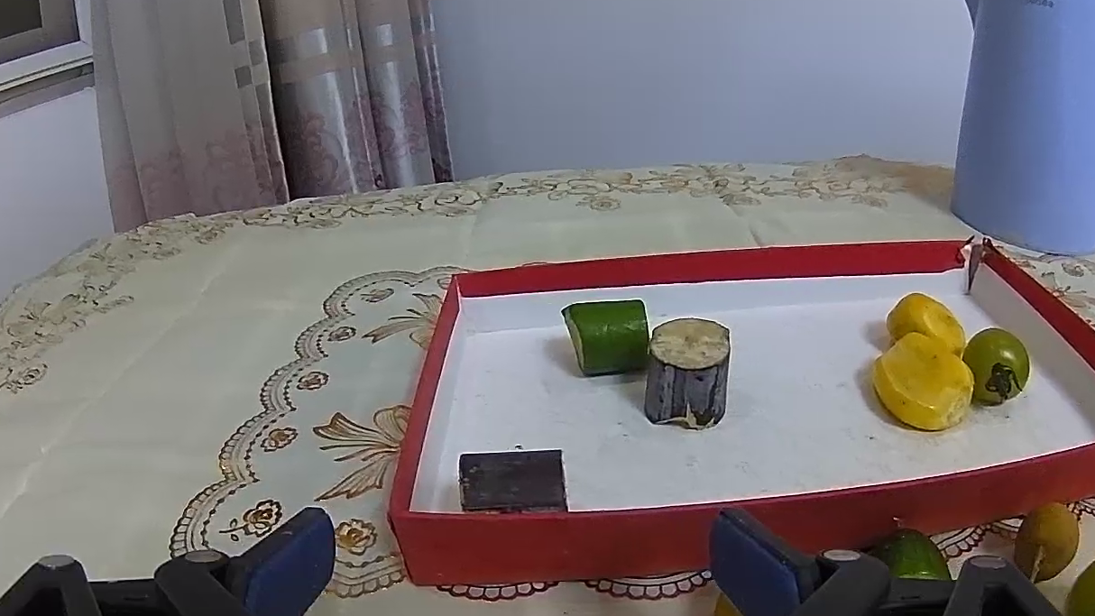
Between the dark block and the small green fruit, the one more in the foreground is the dark block.
Of the red tray and the blue kettle, the one in front from the camera's view is the red tray.
Taking depth into account, the dark block near (514, 480) and the red tray near (844, 530) are 108 mm apart.
Physically, the dark block is about 33 mm in length.
A string stretched from the small green fruit near (998, 364) to the blue kettle near (1052, 115) would measure 301 mm.
